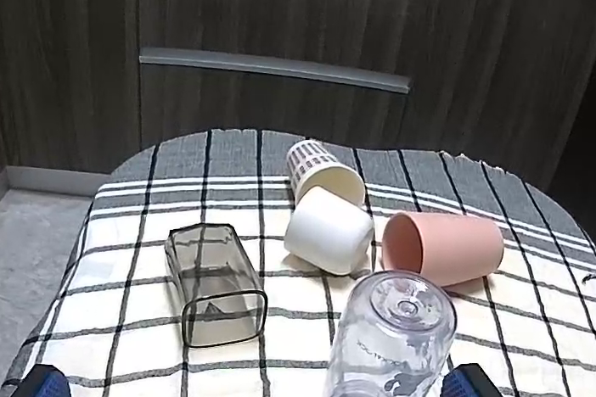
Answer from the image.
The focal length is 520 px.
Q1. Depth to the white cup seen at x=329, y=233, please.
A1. 44.7 cm.

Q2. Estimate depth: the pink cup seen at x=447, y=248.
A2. 43.3 cm.

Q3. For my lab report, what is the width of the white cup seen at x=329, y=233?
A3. 7.4 cm.

